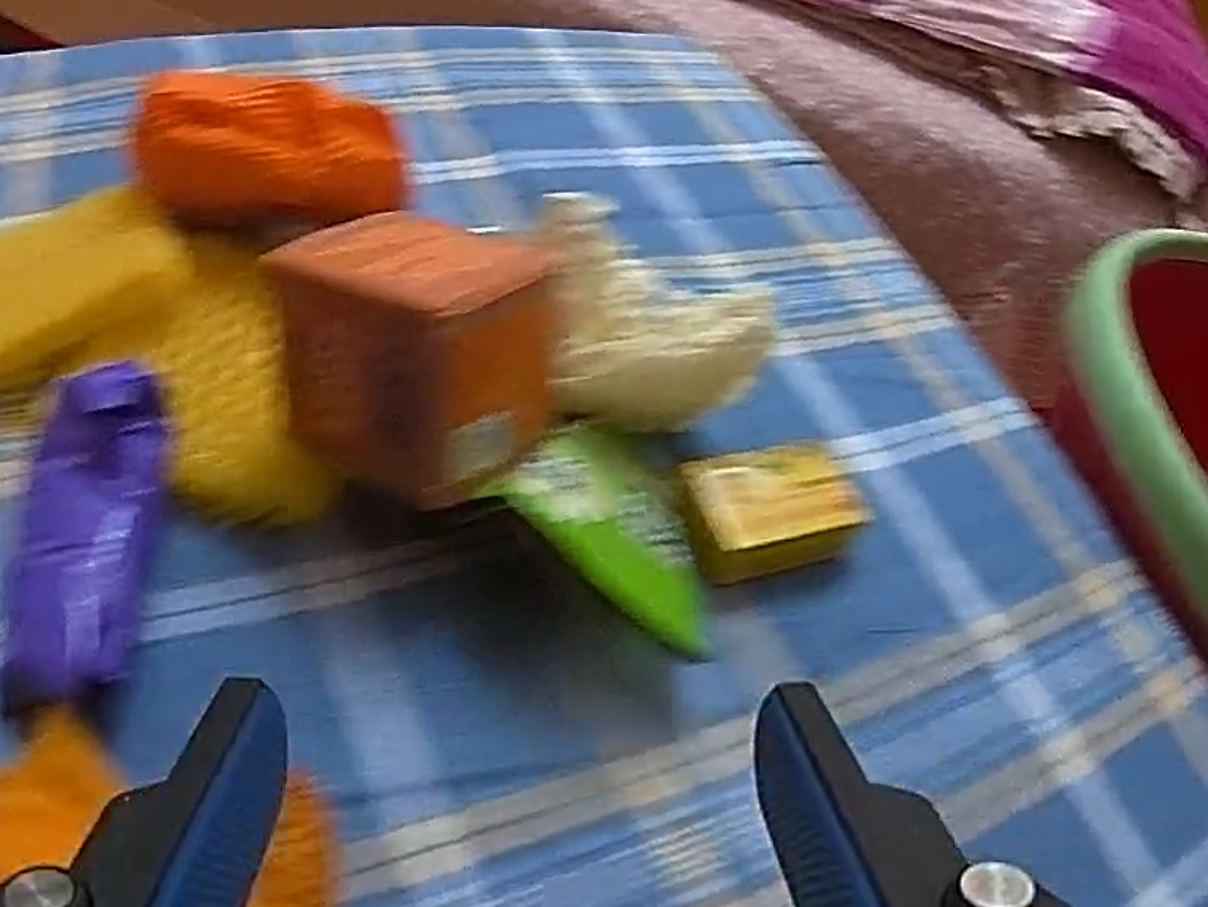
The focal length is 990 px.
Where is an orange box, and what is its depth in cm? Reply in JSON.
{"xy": [424, 329], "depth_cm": 18.0}
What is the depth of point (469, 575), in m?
0.224
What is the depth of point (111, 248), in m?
0.237
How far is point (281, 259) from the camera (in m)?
0.196
